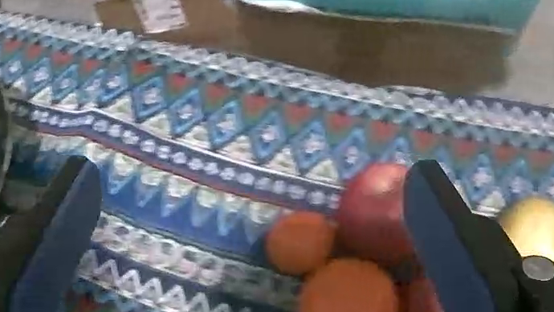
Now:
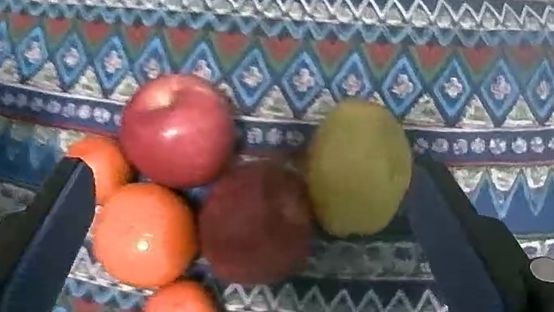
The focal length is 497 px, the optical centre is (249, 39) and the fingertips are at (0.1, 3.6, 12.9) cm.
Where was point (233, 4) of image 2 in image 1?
[428, 105]
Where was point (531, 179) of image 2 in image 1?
out of view
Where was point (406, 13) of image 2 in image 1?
out of view
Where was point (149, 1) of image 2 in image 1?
[354, 92]
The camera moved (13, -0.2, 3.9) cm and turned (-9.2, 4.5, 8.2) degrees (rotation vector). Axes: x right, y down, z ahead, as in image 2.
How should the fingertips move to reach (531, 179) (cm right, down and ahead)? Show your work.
In image 1: out of view, so can't triangulate
Depth by eye ≈ 29.3 cm
Right of the camera ≈ 19.4 cm
Down from the camera ≈ 9.7 cm
Offset = (right, down, depth) - fingertips = (19.4, 9.7, 29.3) - (0.1, 3.6, 12.9) = (19.3, 6.1, 16.4) cm
Between the fingers? no
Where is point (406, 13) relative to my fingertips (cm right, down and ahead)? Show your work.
In image 1: out of view, so can't triangulate
Depth by eye ≈ 34.7 cm
Right of the camera ≈ 11.4 cm
Down from the camera ≈ -1.9 cm
Offset = (right, down, depth) - fingertips = (11.4, -1.9, 34.7) - (0.1, 3.6, 12.9) = (11.3, -5.5, 21.8) cm
Between the fingers? no
